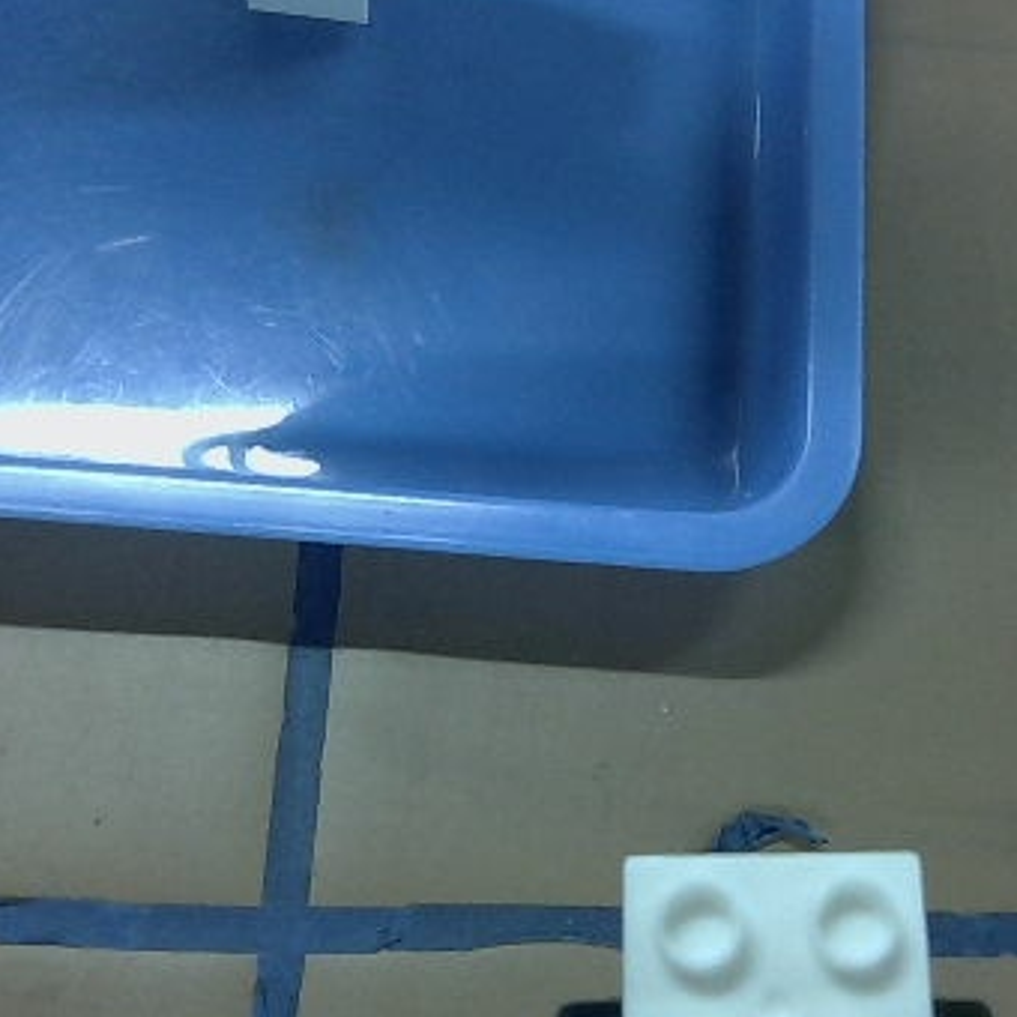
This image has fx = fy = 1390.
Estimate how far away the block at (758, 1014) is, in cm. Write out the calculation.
Actual size ≈ 3.2 cm
Edge pixels: (623, 1014), (931, 1014)
Apparent size = 931 - 623 = 308 px
Depth = focal length * actual size / apparent size = 1390 * 3.2 / 308 = 14.4 cm
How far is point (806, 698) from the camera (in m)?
0.329
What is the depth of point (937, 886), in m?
0.315
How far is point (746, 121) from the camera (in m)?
0.386
